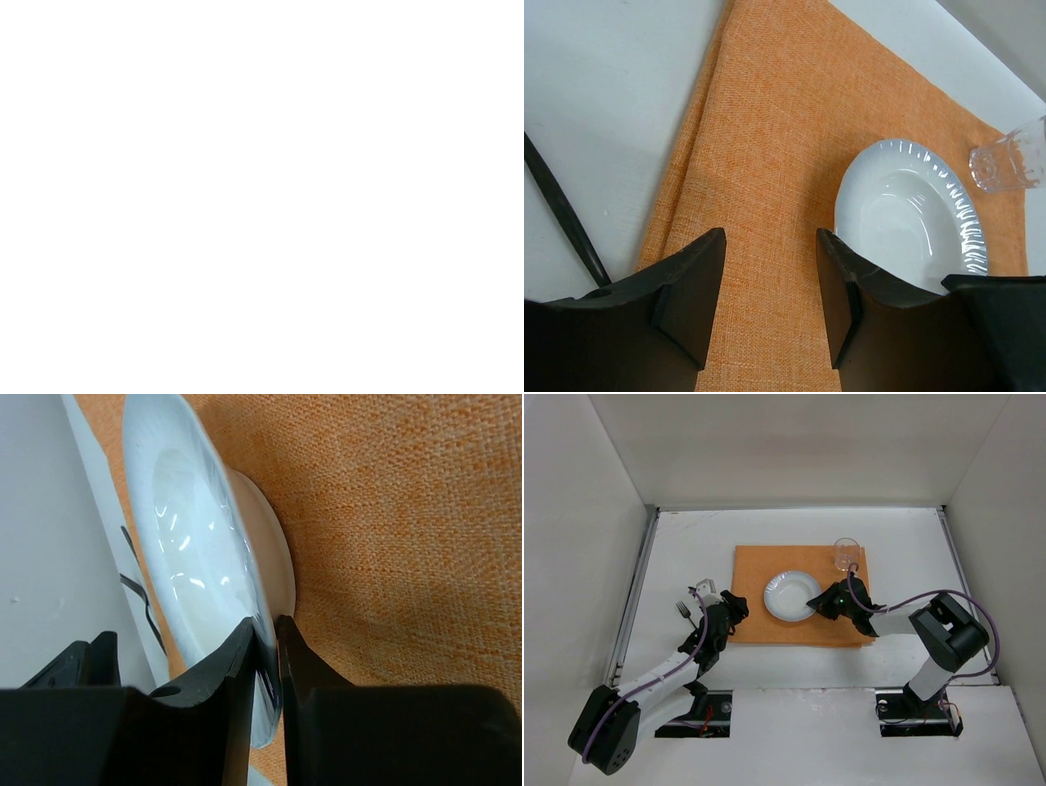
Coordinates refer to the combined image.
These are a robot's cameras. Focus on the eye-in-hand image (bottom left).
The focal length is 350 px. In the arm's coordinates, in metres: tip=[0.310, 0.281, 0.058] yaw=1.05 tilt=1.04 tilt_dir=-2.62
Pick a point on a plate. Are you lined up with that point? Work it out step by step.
Plate: pixel (200, 550)
Going straight down, the gripper lands at: (306, 610)
Error right in the image ≈ -0.083 m
Error up in the image ≈ 0.009 m
Image right, in the arm's axes = (cos(yaw), sin(yaw)) = (cos(1.05), sin(1.05)) = (0.498, 0.867)
Image up, in the arm's axes = (-sin(yaw), cos(yaw)) = (-0.867, 0.498)
Move = error right · image right + error up · image up = -0.083 · (0.498, 0.867) + 0.009 · (-0.867, 0.498) = (-0.049, -0.067) m
New position = tip + move = (0.310, 0.281) + (-0.049, -0.067) = (0.261, 0.214) m
Length of the move = √((-0.049)² + (-0.067)²) = 0.083 m
Lined up (within 0.02 m)? 0.083 ≥ 0.02, so no
